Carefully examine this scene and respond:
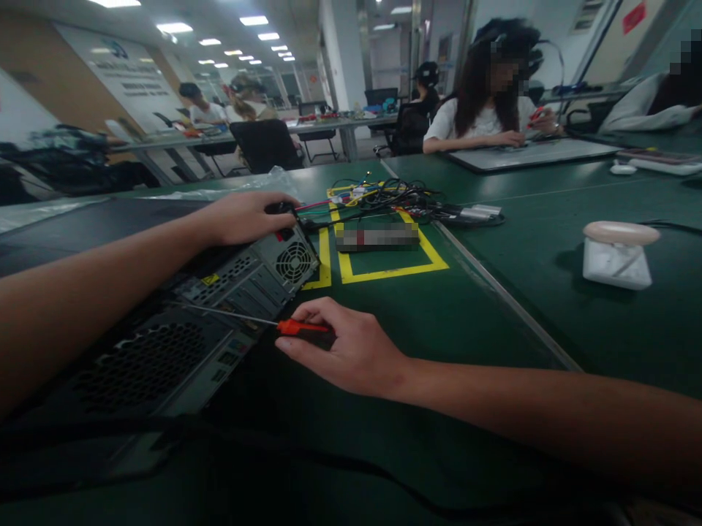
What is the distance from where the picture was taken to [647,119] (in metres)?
0.82

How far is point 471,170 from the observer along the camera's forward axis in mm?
767

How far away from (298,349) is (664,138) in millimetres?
1824

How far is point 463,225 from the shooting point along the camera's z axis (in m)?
0.47

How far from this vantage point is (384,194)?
620mm

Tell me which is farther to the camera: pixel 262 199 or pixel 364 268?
pixel 364 268

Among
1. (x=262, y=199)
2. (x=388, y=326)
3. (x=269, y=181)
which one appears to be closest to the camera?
(x=262, y=199)

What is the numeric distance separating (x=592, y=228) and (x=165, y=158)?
3793mm

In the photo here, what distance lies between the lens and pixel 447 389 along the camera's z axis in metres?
0.19

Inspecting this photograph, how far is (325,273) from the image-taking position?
1.398 feet

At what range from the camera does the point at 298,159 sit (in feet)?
7.67

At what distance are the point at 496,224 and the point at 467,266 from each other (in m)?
0.19

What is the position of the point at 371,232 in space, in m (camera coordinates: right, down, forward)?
(0.047, -0.084, 0.482)

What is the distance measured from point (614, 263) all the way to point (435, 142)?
0.95m

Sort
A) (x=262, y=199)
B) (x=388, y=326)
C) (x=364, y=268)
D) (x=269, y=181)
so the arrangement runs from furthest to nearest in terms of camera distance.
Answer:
(x=269, y=181) > (x=364, y=268) > (x=388, y=326) > (x=262, y=199)

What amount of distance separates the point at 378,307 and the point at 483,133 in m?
1.17

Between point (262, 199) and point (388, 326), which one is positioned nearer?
point (262, 199)

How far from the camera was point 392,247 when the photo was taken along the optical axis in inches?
18.47

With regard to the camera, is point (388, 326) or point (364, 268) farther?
point (364, 268)

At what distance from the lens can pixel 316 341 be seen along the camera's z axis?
22.8 centimetres

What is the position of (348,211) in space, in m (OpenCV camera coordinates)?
(-0.002, -0.180, 0.618)

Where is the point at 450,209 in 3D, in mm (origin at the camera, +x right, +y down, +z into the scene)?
(231, -164, 511)

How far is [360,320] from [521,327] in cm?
21.8
